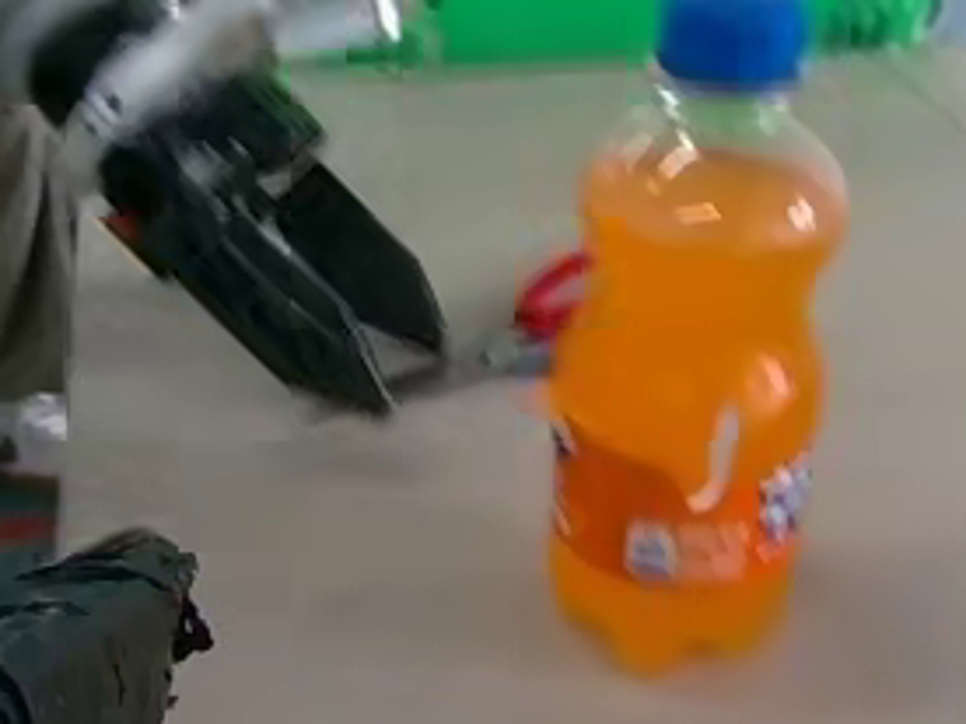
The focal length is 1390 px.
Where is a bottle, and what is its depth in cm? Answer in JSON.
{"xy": [698, 341], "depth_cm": 29.3}
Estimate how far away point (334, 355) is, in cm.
39.3
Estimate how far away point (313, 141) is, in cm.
42.2
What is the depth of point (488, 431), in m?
0.405
